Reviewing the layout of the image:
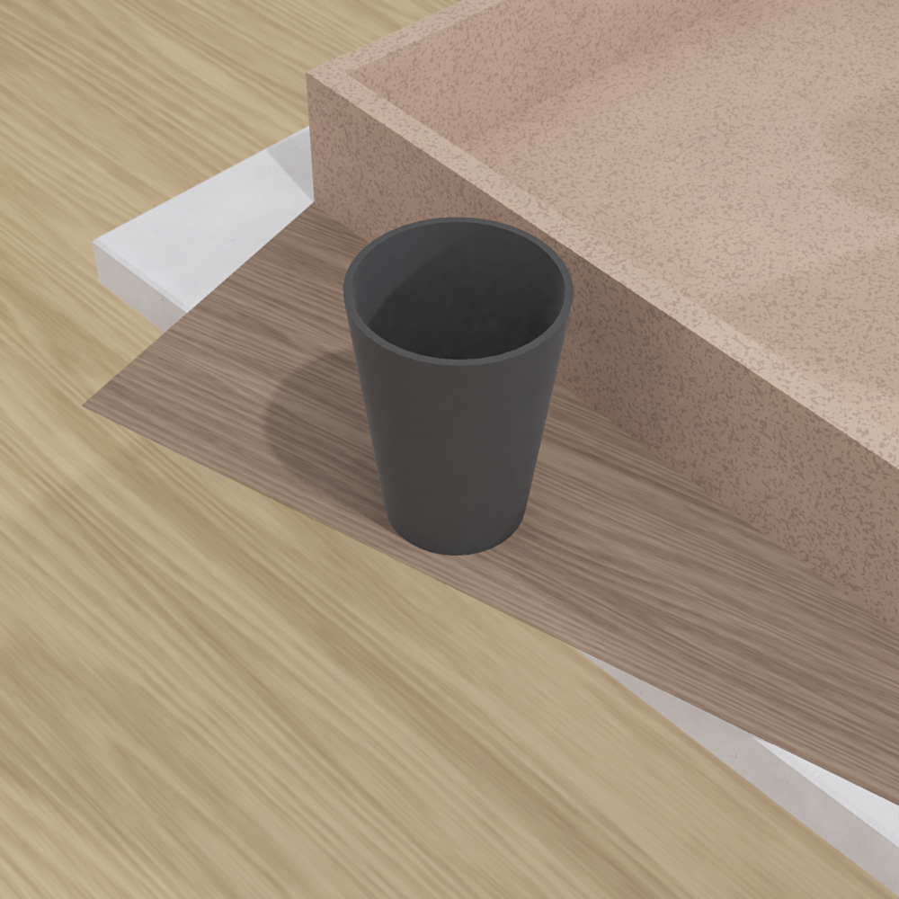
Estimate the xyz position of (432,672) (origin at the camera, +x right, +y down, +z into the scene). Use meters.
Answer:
(-0.015, 0.196, 1.405)

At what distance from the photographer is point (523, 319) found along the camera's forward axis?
2.013 ft

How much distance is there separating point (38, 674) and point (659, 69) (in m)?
0.816

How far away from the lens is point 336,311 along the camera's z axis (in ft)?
2.415

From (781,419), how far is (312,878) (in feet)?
2.581

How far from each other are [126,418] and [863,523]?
1.014 ft

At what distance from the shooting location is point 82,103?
6.630ft

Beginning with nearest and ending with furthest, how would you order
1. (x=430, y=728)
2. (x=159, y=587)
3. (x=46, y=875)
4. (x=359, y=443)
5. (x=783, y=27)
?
(x=359, y=443) < (x=783, y=27) < (x=46, y=875) < (x=430, y=728) < (x=159, y=587)

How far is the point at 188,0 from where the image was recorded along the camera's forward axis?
2199mm

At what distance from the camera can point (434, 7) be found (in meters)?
2.190

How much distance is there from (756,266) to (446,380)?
0.854ft

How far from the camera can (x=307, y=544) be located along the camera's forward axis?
59.40 inches

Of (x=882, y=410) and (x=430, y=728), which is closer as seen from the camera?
(x=882, y=410)

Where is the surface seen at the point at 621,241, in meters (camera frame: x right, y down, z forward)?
(0.083, -0.100, 0.769)

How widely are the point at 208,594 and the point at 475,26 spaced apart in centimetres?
79.8

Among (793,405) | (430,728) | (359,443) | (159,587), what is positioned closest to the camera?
(793,405)

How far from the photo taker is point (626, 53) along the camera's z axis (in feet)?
2.885

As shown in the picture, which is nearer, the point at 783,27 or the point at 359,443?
the point at 359,443

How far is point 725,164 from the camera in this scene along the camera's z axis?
2.669 ft

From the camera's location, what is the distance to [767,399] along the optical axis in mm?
601

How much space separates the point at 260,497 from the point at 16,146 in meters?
0.675

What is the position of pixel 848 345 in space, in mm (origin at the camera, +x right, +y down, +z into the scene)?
(179, -47, 718)
